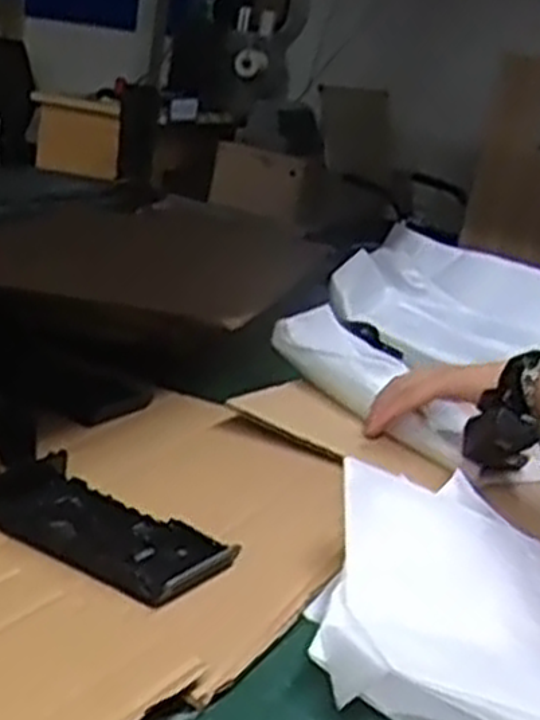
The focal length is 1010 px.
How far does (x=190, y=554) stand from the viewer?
22.95 inches

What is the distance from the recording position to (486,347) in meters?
1.10

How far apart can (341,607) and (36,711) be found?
0.578ft

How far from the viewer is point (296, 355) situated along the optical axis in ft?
2.97

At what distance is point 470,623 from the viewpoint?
1.769 ft

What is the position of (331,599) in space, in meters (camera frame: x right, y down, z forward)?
(0.032, 0.129, 0.541)

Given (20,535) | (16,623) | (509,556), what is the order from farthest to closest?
1. (509,556)
2. (20,535)
3. (16,623)

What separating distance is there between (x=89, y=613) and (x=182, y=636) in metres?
0.05

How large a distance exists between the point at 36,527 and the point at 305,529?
171 millimetres

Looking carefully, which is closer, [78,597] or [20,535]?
[78,597]

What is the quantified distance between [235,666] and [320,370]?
0.43 meters

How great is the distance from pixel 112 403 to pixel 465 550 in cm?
32.4

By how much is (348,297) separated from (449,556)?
0.53m

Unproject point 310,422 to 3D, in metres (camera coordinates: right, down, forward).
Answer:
(0.032, 0.052, 0.830)

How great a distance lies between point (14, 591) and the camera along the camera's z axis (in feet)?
1.65

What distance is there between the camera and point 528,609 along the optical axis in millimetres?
595

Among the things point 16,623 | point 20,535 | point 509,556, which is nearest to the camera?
point 16,623

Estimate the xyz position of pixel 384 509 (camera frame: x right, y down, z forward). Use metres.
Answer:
(0.066, 0.088, 0.595)

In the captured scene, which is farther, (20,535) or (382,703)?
(20,535)

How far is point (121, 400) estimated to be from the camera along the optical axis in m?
0.81

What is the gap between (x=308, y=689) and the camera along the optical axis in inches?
19.30

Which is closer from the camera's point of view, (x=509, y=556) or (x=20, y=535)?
(x=20, y=535)

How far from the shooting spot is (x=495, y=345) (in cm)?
109.4
